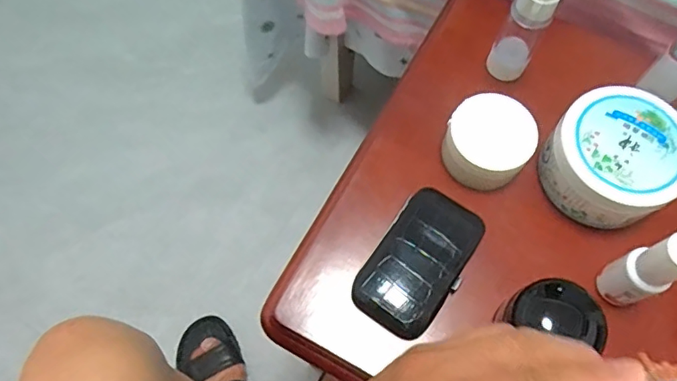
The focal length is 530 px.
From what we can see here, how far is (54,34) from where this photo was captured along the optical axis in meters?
1.134

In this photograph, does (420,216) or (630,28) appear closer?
(420,216)

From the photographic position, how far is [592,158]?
37.8 centimetres

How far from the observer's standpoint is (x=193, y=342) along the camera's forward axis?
840 mm

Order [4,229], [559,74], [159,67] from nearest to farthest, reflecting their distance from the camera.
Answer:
[559,74], [4,229], [159,67]

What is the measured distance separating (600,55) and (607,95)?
11.8 centimetres

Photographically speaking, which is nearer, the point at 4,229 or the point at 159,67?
the point at 4,229

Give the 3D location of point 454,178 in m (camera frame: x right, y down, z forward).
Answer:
(0.094, -0.009, 0.431)

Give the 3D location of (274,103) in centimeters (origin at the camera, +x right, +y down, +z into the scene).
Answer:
(-12.3, -16.7, 102.3)

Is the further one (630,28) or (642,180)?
(630,28)

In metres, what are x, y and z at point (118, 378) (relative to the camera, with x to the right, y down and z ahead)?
(-0.154, 0.132, 0.374)

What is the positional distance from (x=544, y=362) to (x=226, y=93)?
94.5 cm

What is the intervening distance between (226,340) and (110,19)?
0.779 meters

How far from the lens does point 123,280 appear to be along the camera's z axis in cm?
87.8

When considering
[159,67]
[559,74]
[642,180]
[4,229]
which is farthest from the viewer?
[159,67]

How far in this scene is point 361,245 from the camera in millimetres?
417

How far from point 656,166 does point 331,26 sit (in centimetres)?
45.3

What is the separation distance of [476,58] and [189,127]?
711mm

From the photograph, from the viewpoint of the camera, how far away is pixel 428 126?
45.2cm

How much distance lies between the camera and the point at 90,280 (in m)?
0.883

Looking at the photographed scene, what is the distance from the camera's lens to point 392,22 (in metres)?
0.672

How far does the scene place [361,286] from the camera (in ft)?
1.257

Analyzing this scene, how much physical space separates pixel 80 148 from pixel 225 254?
0.393 meters
